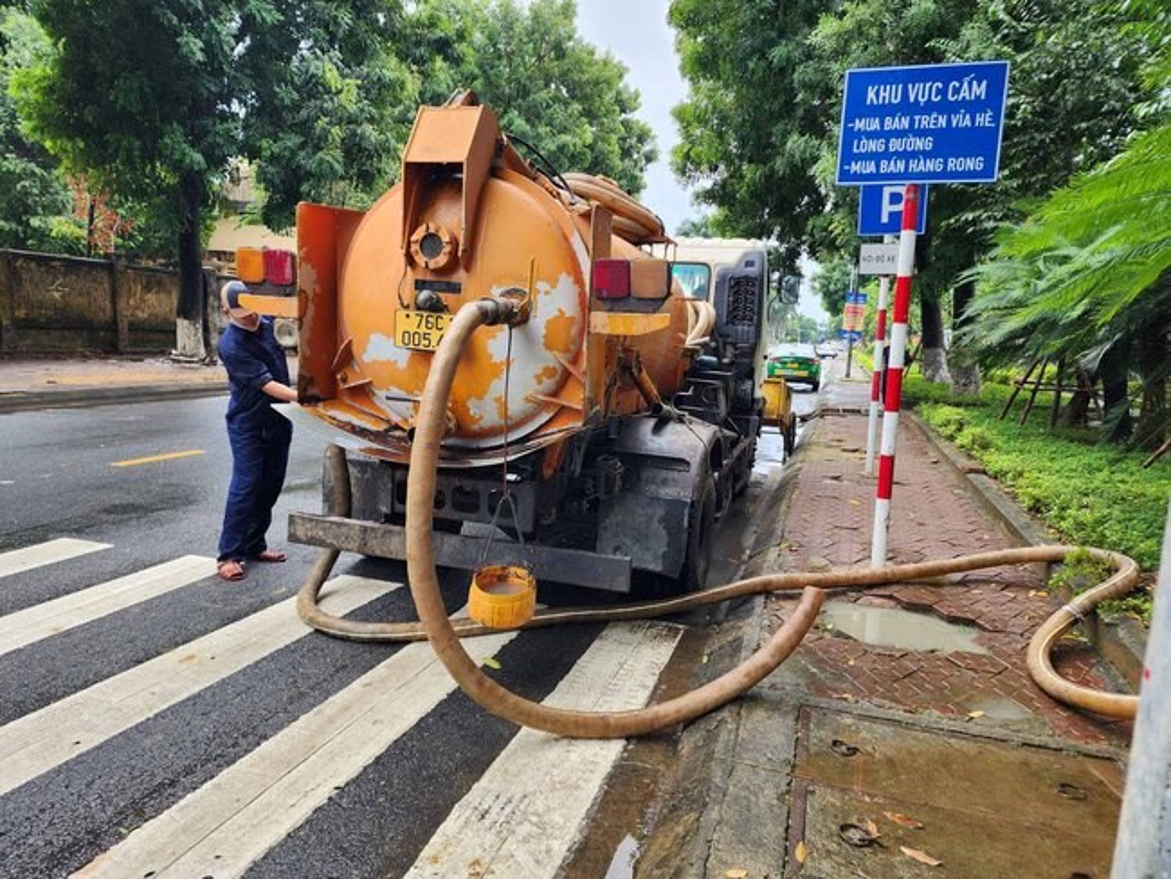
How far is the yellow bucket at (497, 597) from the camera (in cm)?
302.3
